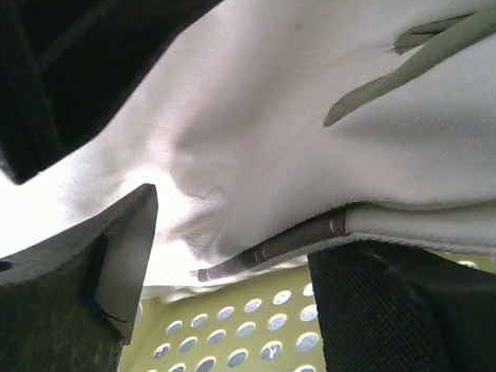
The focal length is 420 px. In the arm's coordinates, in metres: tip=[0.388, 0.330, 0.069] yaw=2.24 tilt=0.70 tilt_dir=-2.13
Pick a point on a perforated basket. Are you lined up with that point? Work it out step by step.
Perforated basket: at (246, 337)
Going straight down, the gripper lands at: (237, 184)
Error right in the image ≈ 0.003 m
Error up in the image ≈ -0.067 m
Image right, in the arm's axes = (cos(yaw), sin(yaw)) = (cos(2.24), sin(2.24)) = (-0.620, 0.784)
Image up, in the arm's axes = (-sin(yaw), cos(yaw)) = (-0.784, -0.620)
Move = error right * image right + error up * image up = 0.003 * (-0.620, 0.784) + (-0.067) * (-0.784, -0.620) = (0.051, 0.044) m
Goal = tip + move = (0.388, 0.330) + (0.051, 0.044) = (0.439, 0.374) m
Distance to move = sqrt(0.051^2 + 0.044^2) = 0.067 m
Lined up (within 0.02 m)? 0.067 >= 0.02, so no
